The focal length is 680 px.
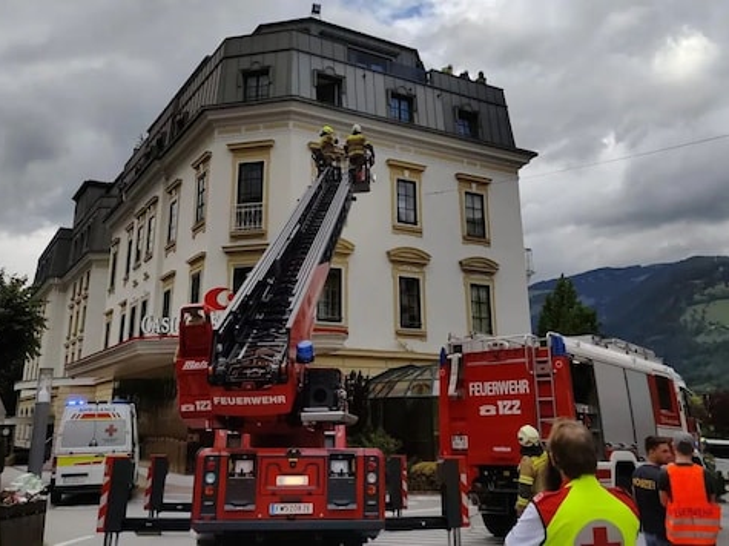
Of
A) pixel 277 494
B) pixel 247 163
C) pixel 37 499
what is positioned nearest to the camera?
pixel 277 494

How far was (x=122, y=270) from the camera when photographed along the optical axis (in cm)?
3361

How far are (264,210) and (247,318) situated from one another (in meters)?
14.7

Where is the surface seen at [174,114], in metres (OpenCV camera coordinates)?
(-8.19, -6.84, 29.24)

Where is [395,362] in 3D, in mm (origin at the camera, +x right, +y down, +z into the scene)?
(1082, 3168, 23999)

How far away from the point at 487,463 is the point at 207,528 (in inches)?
226

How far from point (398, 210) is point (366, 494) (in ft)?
61.9

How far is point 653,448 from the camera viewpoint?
22.6ft

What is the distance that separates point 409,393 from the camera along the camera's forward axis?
21718 mm

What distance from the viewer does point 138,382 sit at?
95.1 ft

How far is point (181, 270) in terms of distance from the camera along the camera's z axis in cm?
2543

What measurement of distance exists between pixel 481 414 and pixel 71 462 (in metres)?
11.3

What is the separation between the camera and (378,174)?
84.3 ft

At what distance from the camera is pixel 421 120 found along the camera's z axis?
26.8 m

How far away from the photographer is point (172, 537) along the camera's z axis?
1225cm

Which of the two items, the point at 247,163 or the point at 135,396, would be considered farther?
the point at 135,396

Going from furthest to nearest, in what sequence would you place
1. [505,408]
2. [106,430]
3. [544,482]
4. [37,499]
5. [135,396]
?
[135,396], [106,430], [505,408], [37,499], [544,482]

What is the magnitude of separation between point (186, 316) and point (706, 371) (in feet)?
220

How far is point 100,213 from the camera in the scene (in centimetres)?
4083

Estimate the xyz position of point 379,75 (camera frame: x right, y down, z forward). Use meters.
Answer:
(0.60, -7.77, 26.73)

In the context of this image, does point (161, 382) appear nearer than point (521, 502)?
No

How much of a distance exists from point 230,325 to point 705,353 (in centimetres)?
7322
